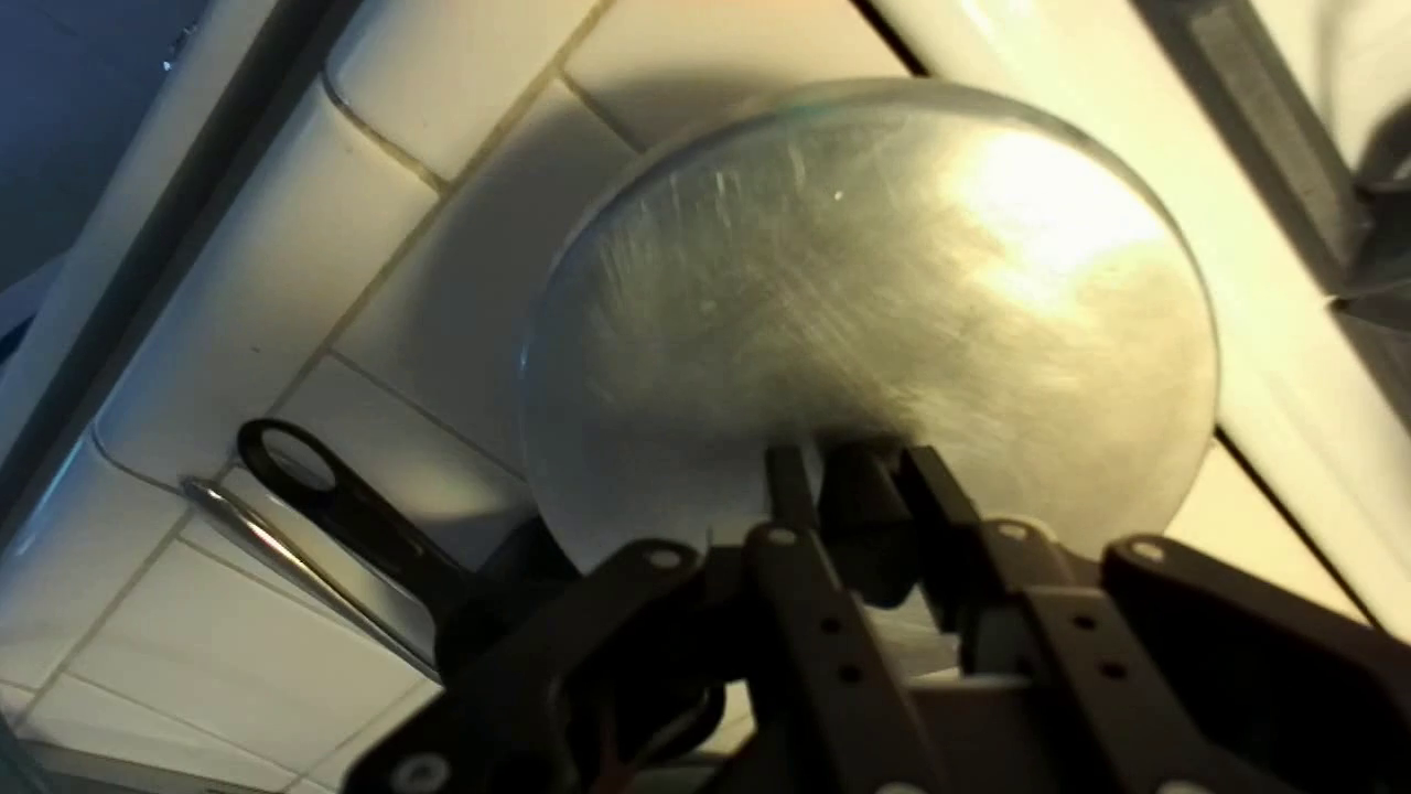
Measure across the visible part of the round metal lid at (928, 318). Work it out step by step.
Physical span: about 13.2 cm
Edges: (532, 330), (1208, 311)
Span in the image = sqrt((1208 - 532)^2 + (330 - 311)^2) = 676 px
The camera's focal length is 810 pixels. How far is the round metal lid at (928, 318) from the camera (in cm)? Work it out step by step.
Depth = focal length * physical span / span in the image = 810 * 13.2 / 676 = 15.8 cm
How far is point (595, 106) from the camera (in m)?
0.196
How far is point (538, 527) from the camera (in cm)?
26.9
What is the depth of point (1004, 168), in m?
0.141
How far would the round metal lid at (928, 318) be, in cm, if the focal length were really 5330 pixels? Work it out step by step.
Depth = focal length * physical span / span in the image = 5330 * 13.2 / 676 = 104.1 cm
